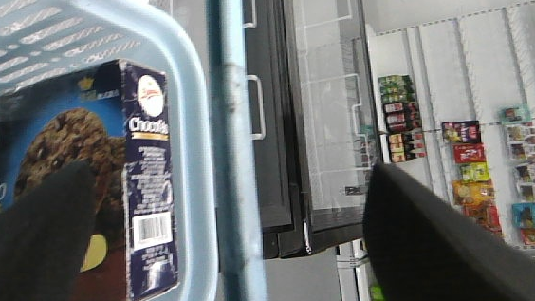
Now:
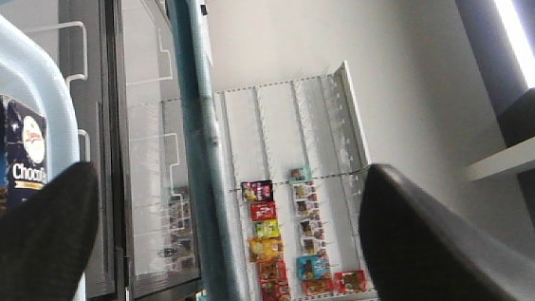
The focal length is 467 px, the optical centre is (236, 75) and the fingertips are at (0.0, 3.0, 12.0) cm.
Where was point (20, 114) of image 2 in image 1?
[136, 74]
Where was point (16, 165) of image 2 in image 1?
[133, 119]
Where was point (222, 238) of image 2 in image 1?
[232, 201]
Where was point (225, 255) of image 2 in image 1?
[233, 218]
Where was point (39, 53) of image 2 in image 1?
[160, 17]
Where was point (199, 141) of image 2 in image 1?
[219, 107]
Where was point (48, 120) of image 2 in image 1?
[178, 75]
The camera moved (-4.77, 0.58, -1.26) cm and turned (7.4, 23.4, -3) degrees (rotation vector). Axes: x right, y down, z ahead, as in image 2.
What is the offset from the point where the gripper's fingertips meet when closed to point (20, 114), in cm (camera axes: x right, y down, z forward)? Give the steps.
In image 1: (136, 74)
Lens distortion: small
Corrected for the turn = (136, 74) rotated by (-7.4, -23.4, 3) degrees = (-101, 129)
Disparity in x = -101 − 20 = -121 px
Pixels from centre = -101 − 236 = -337 px
Depth = (focal length × move right − pixels from centre × move ahead) / disparity = (467 × (-4.77) − (-337) × (-1.26)) / (-121) = (-2227.59 − 424.62) / (-121) = -2652.21 / (-121) = 21.9 cm
Right of the camera = (x − centre x) × depth / focal length = (20 − 236) × 21.9 / 467 = -10.1 cm
Down from the camera = (y − centre y) × depth / focal length = (114 − 75) × 21.9 / 467 = 1.8 cm
Offset = (right, down, depth) − fingertips = (-10.1, 1.8, 21.9) − (0.0, 3.0, 12.0) = (-10.1, -1.2, 9.9) cm
Is that point where the fingertips would close? no
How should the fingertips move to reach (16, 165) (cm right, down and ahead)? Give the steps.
In image 1: (133, 119)
Lens distortion: small
Corrected for the turn = (133, 119) rotated by (-7.4, -23.4, 3) degrees = (-112, 185)
Disparity in x = -112 − 16 = -128 px
Pixels from centre = -112 − 236 = -348 px
Depth = (focal length × move right − pixels from centre × move ahead) / disparity = (467 × (-4.77) − (-348) × (-1.26)) / (-128) = (-2227.59 − 438.48) / (-128) = -2666.07 / (-128) = 20.8 cm
Right of the camera = (x − centre x) × depth / focal length = (16 − 236) × 20.8 / 467 = -9.8 cm
Down from the camera = (y − centre y) × depth / focal length = (165 − 75) × 20.8 / 467 = 4.0 cm
Offset = (right, down, depth) − fingertips = (-9.8, 4.0, 20.8) − (0.0, 3.0, 12.0) = (-9.8, 1.0, 8.8) cm
Is that point where the fingertips would close? no
